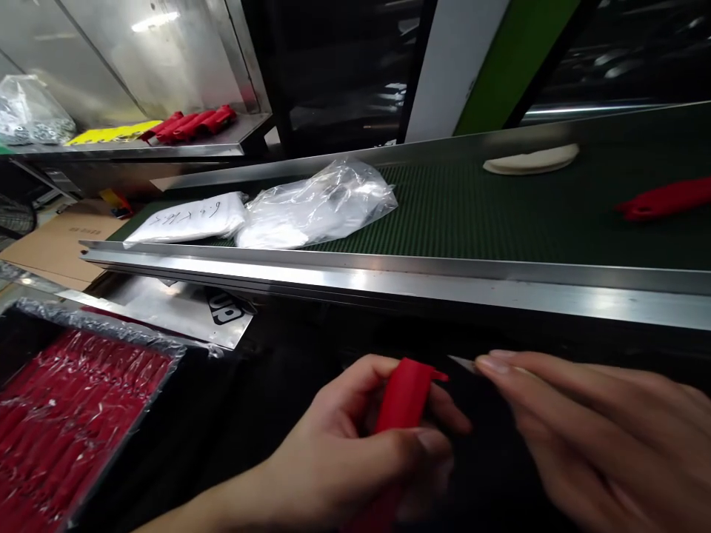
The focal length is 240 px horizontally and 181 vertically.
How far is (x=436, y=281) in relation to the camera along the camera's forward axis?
0.283 m

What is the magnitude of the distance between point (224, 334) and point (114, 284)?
45.1 centimetres

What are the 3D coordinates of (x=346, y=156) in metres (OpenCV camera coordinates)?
(-0.018, -0.240, 0.397)

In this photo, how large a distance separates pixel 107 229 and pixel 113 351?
0.614 meters

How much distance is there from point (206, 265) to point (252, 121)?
37.8cm

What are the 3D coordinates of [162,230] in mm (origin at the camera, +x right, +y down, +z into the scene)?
(-360, -93, 371)

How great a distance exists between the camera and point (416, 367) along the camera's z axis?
0.474ft

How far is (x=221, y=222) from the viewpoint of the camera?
15.35 inches

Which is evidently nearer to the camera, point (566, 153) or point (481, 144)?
point (566, 153)

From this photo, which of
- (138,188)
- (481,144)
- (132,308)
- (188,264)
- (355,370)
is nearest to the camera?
(355,370)

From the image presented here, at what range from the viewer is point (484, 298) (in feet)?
0.861

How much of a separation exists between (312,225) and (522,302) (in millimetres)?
267

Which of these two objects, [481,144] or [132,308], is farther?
[132,308]

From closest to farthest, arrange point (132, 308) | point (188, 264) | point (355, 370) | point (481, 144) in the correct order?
point (355, 370), point (188, 264), point (481, 144), point (132, 308)

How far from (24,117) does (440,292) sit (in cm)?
98.7

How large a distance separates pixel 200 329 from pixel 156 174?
0.654 meters

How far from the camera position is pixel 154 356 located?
1.391 ft

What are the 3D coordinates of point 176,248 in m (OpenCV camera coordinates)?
(-0.312, -0.043, 0.351)

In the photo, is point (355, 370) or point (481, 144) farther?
point (481, 144)

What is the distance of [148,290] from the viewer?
0.589 metres

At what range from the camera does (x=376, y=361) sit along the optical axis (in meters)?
0.158

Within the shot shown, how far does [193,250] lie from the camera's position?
0.340 m

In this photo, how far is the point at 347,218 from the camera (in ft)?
1.256
